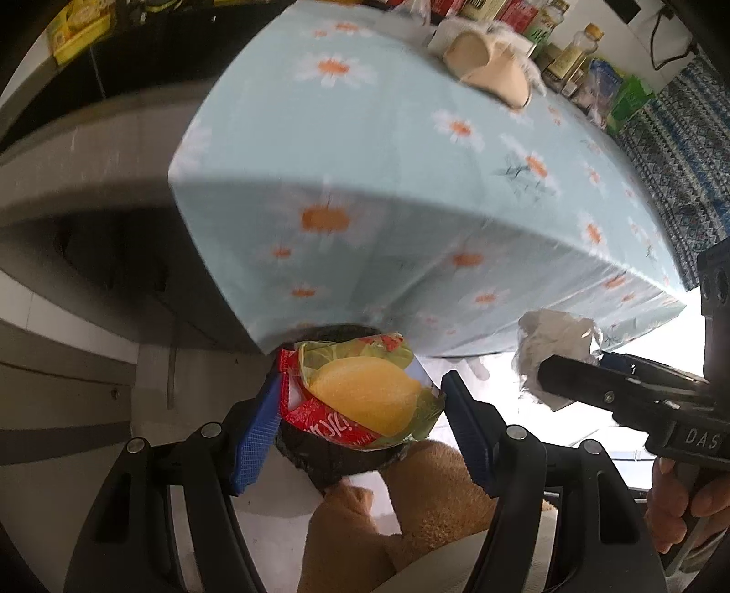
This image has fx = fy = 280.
The distance between the lens and the spot at (x=528, y=134) is 7.7 inches.
The spot at (x=236, y=179) sits 4.3 inches from the camera.
The distance between the lens and the spot at (x=553, y=141) is 8.5 inches.
The spot at (x=578, y=253) sits 6.6 inches from the camera.
Between the spot at (x=384, y=203) and the spot at (x=360, y=259), the greater distance from the camera belongs to the spot at (x=360, y=259).
